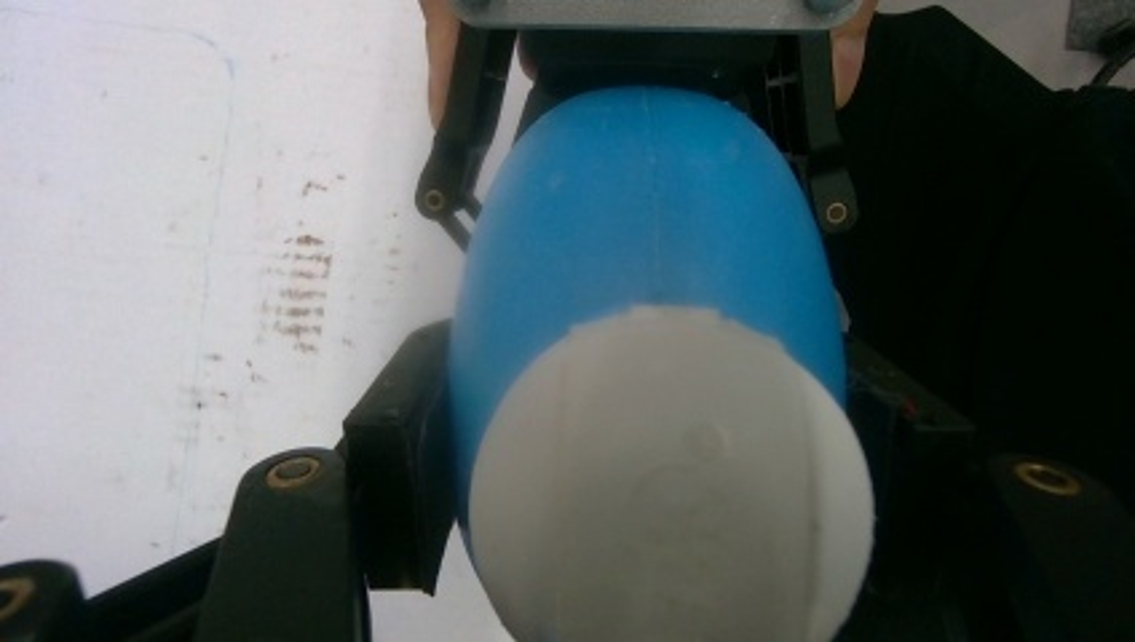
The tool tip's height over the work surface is 0.245m.
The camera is 0.358m above the work surface.
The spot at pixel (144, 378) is 0.000m above the work surface.
